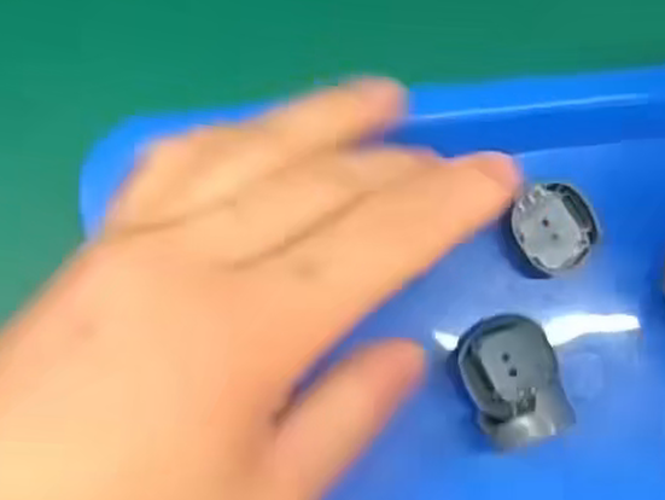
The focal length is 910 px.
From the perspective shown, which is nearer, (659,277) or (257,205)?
(257,205)

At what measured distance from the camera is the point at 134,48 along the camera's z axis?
15.67 inches

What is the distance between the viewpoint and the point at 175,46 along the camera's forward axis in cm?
40.6

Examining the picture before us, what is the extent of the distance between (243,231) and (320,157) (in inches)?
1.49

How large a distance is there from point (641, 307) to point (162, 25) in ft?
0.764

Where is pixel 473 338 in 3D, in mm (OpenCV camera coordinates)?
(41, 26, 264)

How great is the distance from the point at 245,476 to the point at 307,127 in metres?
0.091

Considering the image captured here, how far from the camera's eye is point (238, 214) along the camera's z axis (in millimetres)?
204

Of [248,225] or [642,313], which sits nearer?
[248,225]

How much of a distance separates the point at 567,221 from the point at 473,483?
0.089 m

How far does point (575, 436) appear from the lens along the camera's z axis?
11.23 inches

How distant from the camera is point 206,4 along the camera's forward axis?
40.7cm

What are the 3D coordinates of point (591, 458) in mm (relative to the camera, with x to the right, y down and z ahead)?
(84, 67, 284)

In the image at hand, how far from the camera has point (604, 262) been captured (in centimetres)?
28.1

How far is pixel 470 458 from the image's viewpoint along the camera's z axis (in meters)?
0.286

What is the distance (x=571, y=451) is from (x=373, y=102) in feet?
0.421

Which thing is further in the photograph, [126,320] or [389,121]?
[389,121]

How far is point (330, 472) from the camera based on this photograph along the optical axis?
21.2cm

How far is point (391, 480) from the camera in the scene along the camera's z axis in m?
0.283

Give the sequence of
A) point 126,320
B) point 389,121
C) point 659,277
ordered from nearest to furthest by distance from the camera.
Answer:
point 126,320
point 389,121
point 659,277

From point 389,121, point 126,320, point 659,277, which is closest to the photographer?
point 126,320

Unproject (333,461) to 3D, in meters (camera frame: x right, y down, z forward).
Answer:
(0.000, 0.050, 0.213)
